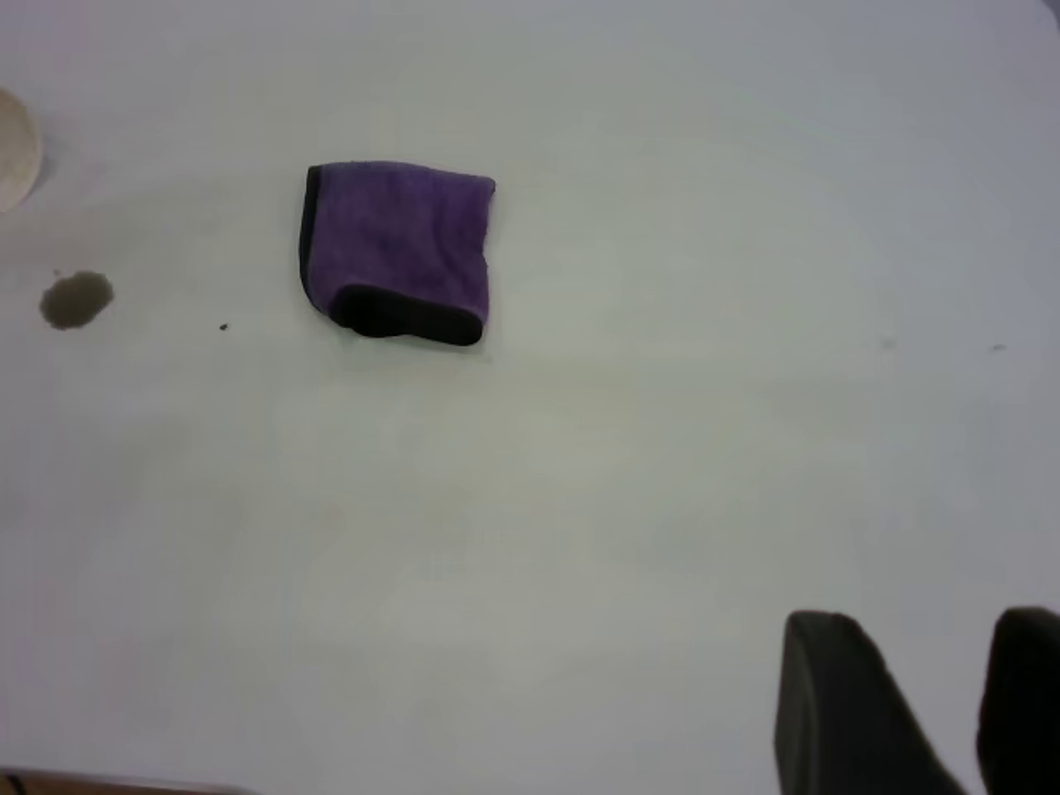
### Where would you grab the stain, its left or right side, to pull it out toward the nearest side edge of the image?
Left.

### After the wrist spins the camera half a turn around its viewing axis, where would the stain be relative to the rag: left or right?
Right.

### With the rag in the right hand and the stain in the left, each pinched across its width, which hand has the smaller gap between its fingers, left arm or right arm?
Left arm.

